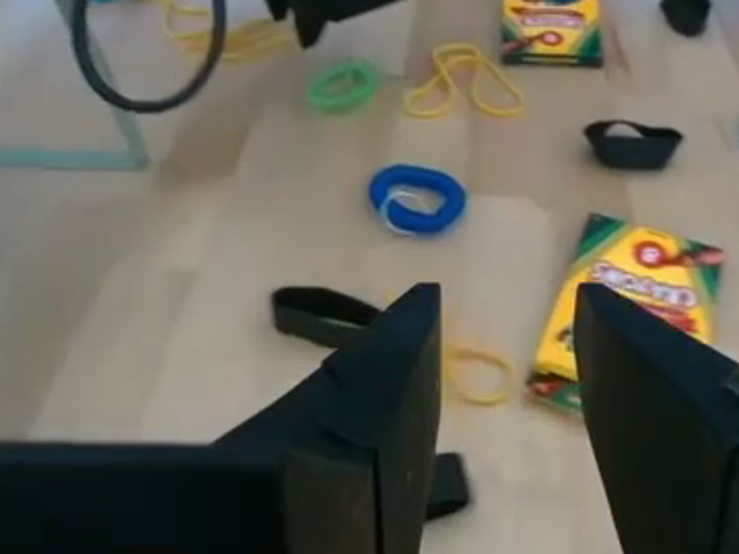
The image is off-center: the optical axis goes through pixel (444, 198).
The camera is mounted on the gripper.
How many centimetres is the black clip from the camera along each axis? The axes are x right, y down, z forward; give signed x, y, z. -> (10.8, -3.4, 39.1)
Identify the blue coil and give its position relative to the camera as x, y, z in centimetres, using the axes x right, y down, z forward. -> (-1.3, 0.1, 38.3)
